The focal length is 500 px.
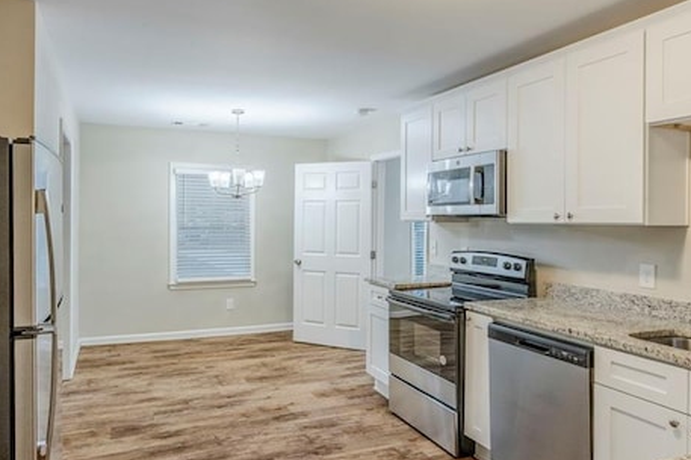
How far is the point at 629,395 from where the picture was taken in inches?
84.4

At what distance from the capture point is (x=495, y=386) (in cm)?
278

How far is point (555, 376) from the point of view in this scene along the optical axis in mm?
2417

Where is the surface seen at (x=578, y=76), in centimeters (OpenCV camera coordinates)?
(121, -80, 268)

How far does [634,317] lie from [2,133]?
3244 millimetres

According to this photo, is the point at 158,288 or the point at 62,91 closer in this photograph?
the point at 62,91

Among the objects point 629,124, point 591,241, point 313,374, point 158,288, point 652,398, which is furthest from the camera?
point 158,288

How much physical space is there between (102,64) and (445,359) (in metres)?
2.94

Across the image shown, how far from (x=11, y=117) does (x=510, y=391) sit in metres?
2.83

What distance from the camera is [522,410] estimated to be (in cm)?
261

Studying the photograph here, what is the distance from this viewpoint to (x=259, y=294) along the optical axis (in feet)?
20.3

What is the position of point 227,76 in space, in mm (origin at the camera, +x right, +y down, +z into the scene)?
(-855, -1105, 3519)

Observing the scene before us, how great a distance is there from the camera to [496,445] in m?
2.78

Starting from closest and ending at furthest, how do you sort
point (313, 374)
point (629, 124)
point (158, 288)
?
point (629, 124)
point (313, 374)
point (158, 288)

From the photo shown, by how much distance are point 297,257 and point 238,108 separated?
2.00 meters

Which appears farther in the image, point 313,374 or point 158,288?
point 158,288

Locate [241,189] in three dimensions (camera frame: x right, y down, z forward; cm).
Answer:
(-129, -49, 603)

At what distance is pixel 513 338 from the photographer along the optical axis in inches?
104

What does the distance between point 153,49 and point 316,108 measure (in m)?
1.90

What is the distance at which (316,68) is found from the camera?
338cm

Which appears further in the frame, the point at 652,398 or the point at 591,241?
the point at 591,241

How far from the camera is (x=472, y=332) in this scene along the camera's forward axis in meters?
2.97

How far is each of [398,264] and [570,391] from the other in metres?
3.83
